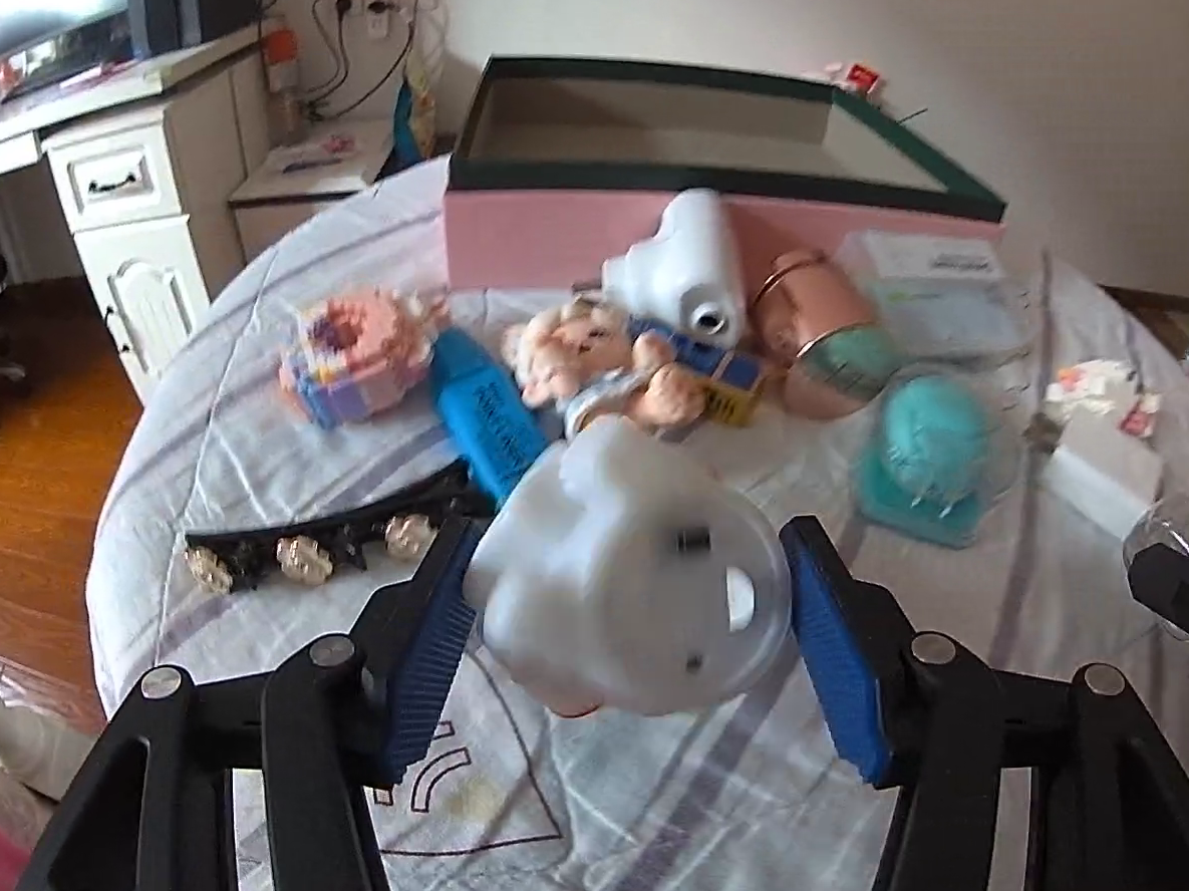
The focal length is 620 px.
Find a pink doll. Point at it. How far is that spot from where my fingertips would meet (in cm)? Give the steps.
Where the fingertips would meet: at (625, 531), depth ≈ 13.1 cm
Pink doll: at (575, 357), depth ≈ 18.1 cm
Forward = object depth - fingertip depth = 18.1 - 13.1 = 5.0 cm
Right of the fingertips ≈ -1.5 cm
Down from the fingertips ≈ -3.8 cm
Straight-line distance = √(forward² + right² + down²) = √(5.0² + (-1.5)² + (-3.8)²) = 6.5 cm
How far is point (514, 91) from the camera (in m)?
0.421
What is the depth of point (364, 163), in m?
1.053
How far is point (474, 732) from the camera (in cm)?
12.1
